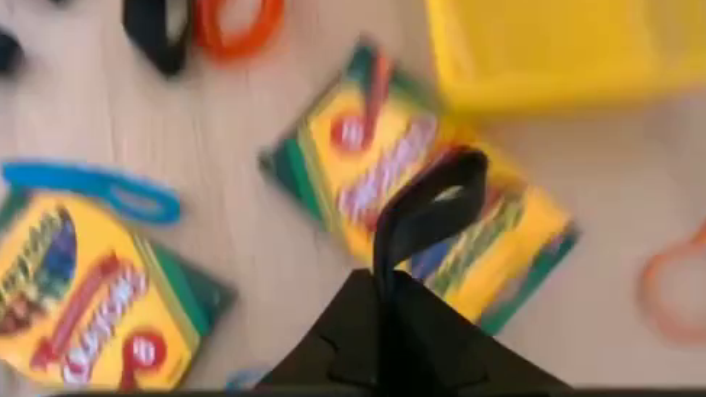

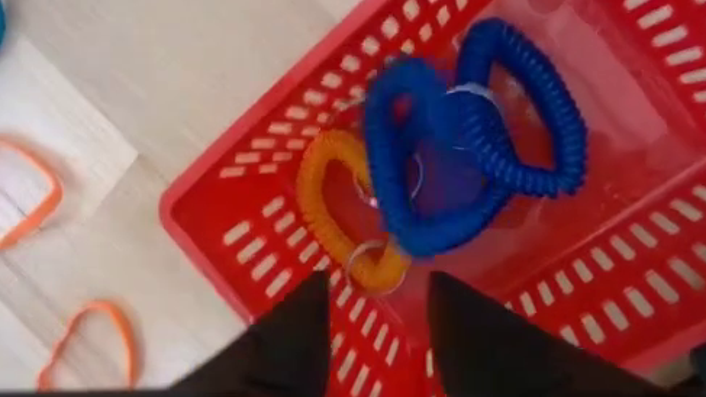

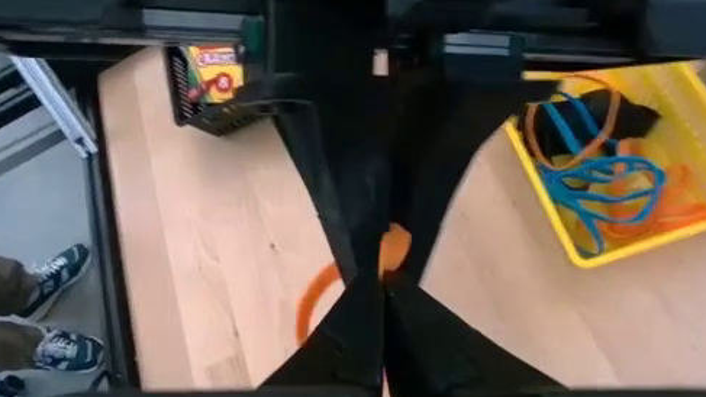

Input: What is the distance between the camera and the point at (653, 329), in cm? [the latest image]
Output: about 29.6 cm
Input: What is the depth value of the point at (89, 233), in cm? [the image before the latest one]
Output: about 21.0 cm
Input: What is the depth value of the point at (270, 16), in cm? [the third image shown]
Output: about 11.5 cm
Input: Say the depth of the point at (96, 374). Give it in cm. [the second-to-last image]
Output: about 22.9 cm
